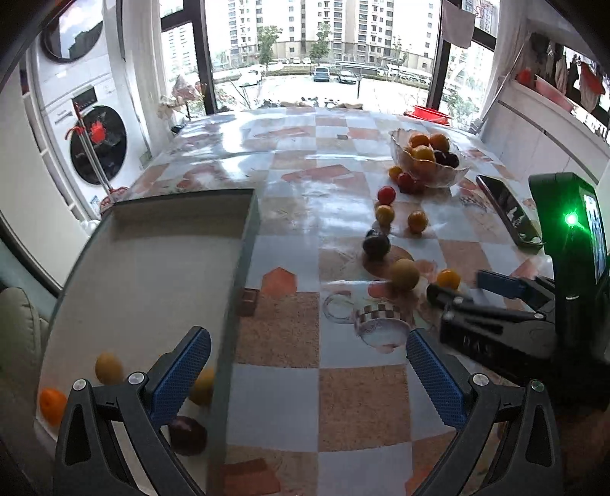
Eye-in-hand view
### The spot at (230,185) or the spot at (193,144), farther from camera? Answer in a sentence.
Between the spot at (230,185) and the spot at (193,144), the greater distance from the camera belongs to the spot at (193,144).

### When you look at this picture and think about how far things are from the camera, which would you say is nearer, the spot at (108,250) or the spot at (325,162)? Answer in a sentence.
Comparing the spot at (108,250) and the spot at (325,162), the smaller distance from the camera belongs to the spot at (108,250).

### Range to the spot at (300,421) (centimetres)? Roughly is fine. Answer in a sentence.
Along the camera's viewing axis, the spot at (300,421) is 13 cm out.

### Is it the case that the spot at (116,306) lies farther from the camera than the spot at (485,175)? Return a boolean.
False

